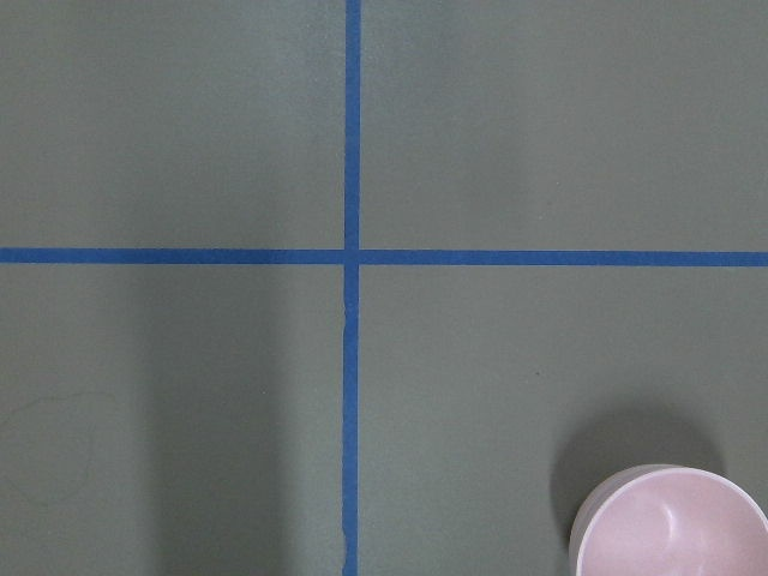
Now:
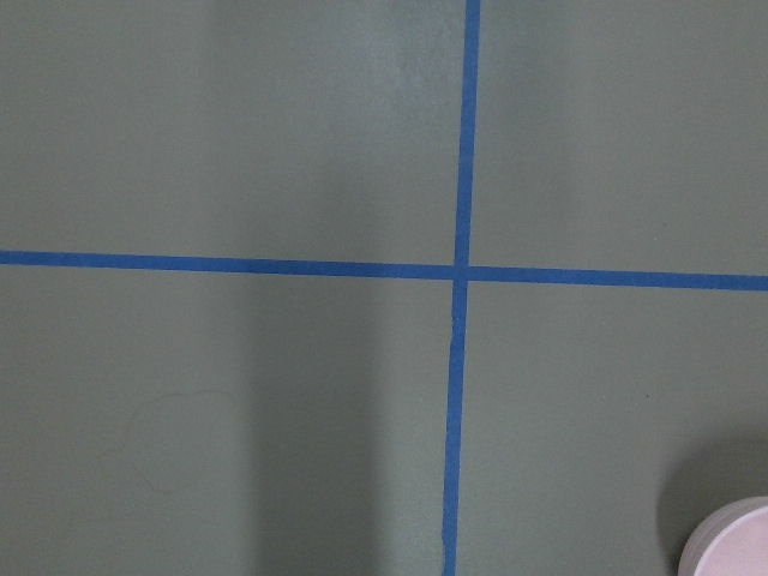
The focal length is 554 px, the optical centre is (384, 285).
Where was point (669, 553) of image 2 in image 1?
[562, 525]
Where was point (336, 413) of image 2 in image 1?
[227, 409]
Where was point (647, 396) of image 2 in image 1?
[538, 373]
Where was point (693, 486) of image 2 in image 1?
[583, 458]
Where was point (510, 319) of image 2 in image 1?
[403, 303]
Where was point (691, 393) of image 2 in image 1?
[580, 367]
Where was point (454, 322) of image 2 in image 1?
[346, 308]
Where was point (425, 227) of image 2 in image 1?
[313, 211]
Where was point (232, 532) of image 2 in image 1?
[119, 541]
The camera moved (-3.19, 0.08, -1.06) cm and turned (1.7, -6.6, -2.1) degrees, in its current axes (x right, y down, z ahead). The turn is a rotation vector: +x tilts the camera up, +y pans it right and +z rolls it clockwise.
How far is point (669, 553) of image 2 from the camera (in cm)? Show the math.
In image 1: (562, 525)
Lens distortion: small
With the camera's turn undone = (562, 525) rotated by (-1.7, 6.6, 2.1) degrees = (629, 564)
Disparity in x = 629 - 669 = -40 px
Pixels from centre = 629 - 384 = 245 px
Depth = (focal length × move right - pixels from centre × move ahead) / disparity = (554 × (-3.19) - 245 × (-1.06)) / (-40) = (-1767.26 - (-259.7)) / (-40) = -1507.56 / (-40) = 37.7 cm
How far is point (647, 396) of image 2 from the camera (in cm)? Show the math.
In image 1: (538, 373)
Lens distortion: small
With the camera's turn undone = (538, 373) rotated by (-1.7, 6.6, 2.1) degrees = (607, 401)
Disparity in x = 607 - 647 = -40 px
Pixels from centre = 607 - 384 = 223 px
Depth = (focal length × move right - pixels from centre × move ahead) / disparity = (554 × (-3.19) - 223 × (-1.06)) / (-40) = (-1767.26 - (-236.38)) / (-40) = -1530.88 / (-40) = 38.3 cm
